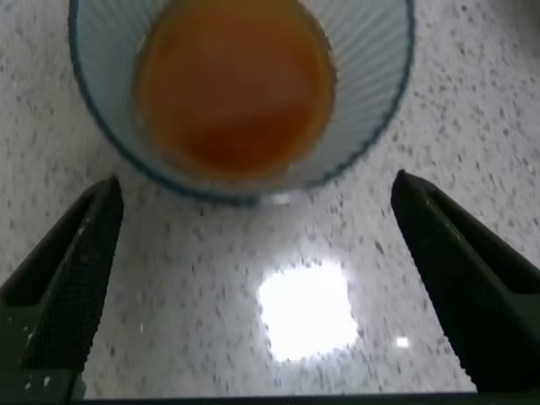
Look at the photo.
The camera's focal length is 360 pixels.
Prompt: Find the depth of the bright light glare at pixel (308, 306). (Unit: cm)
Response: 20.5 centimetres

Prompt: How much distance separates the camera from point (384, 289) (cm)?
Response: 21.1 centimetres

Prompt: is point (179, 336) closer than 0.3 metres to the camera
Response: yep

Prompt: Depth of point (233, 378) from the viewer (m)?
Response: 0.200 metres

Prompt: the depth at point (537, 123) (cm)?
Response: 22.1 centimetres

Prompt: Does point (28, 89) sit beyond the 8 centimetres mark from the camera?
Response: yep

